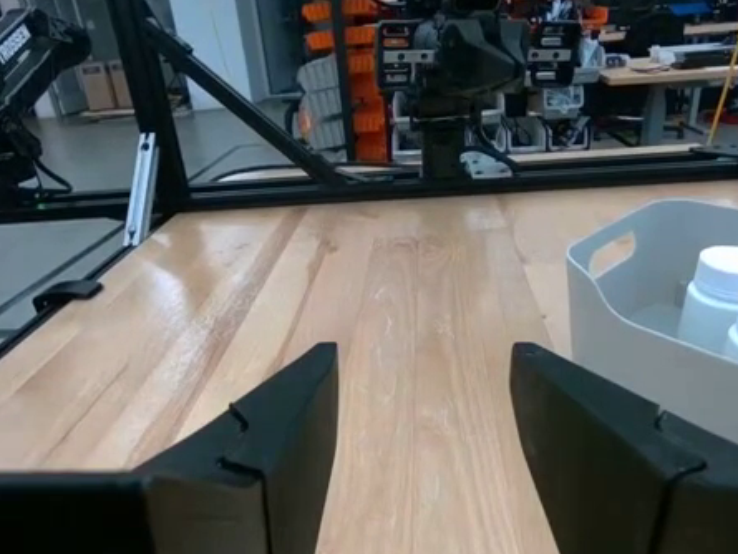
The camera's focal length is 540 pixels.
**Question:** How far is the point at 511,443 from where the picture was taken, in cm? Round it.
**Answer:** 29 cm

**Question:** please estimate depth for the point at 433,380
(in cm) Round it.
**Answer:** 35 cm

**Question:** Please tell me the depth of the point at 209,47 as seen from the camera. (in cm) Round it.
**Answer:** 464 cm

**Question:** Need depth of the point at 239,40 from the camera. (in cm) Round it.
**Answer:** 466 cm

**Question:** Distance of the point at 511,443 relative to the point at 209,47, in cm? Round it.
**Answer:** 504 cm

**Question:** Which of the point at 700,364 and the point at 564,204 is at the greater distance from the camera?
**Answer:** the point at 564,204

